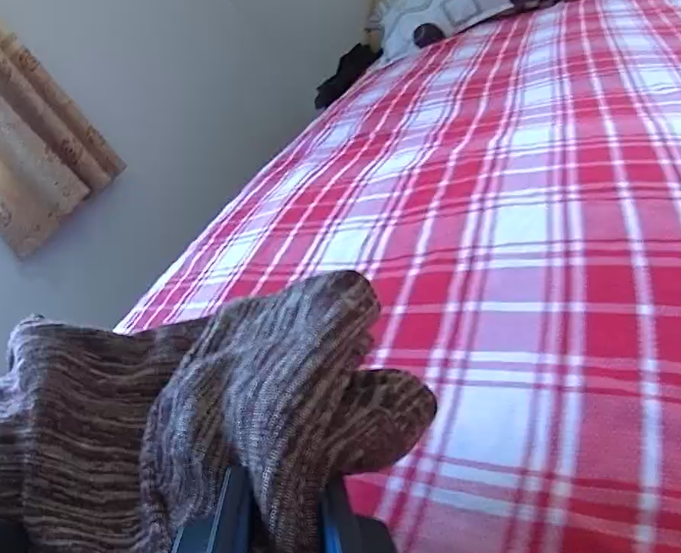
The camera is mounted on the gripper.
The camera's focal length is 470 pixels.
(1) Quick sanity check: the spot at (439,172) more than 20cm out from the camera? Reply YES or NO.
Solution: YES.
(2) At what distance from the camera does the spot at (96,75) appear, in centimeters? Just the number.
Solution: 123.0
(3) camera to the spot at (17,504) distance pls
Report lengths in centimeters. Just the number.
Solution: 13.6
